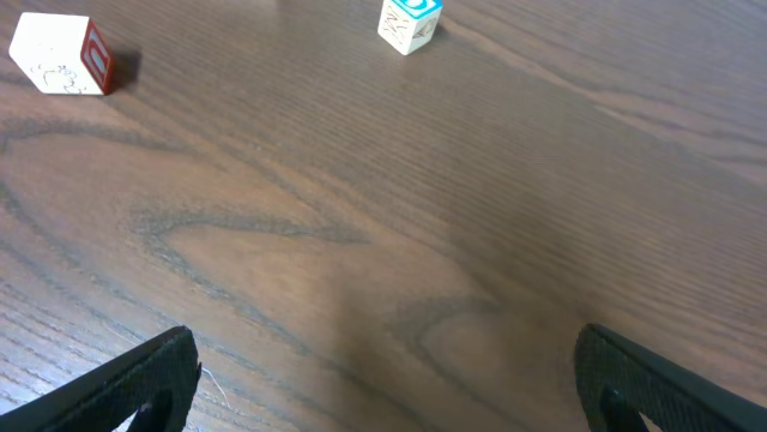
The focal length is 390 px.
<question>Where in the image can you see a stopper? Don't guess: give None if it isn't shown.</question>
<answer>None</answer>
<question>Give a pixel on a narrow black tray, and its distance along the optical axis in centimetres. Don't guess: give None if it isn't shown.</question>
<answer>None</answer>
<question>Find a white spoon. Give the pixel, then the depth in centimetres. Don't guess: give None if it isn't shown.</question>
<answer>None</answer>
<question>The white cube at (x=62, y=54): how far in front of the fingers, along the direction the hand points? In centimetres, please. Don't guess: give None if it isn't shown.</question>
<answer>14.0</answer>
